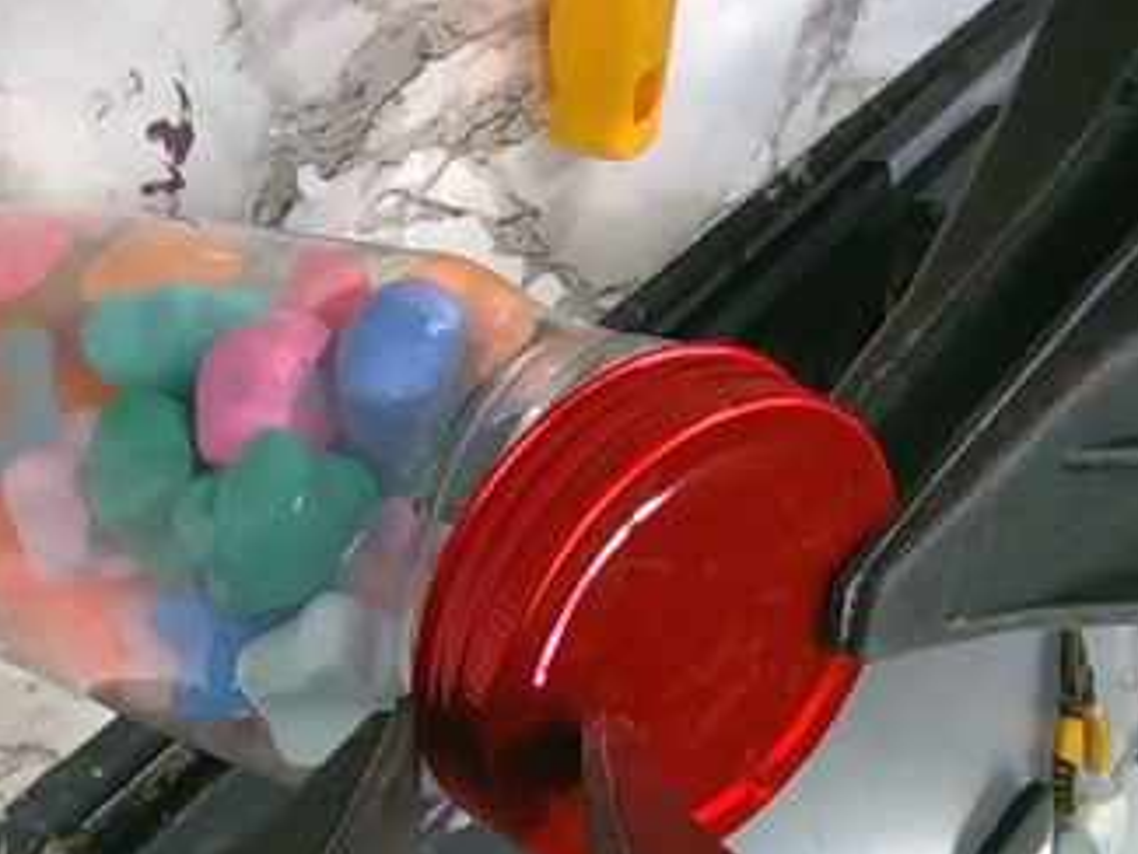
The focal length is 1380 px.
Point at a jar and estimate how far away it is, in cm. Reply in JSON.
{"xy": [250, 484], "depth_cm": 15.4}
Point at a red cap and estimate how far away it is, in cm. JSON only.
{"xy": [656, 544], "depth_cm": 14.3}
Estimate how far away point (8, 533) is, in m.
0.174
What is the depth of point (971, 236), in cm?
18.5
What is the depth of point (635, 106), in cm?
31.2
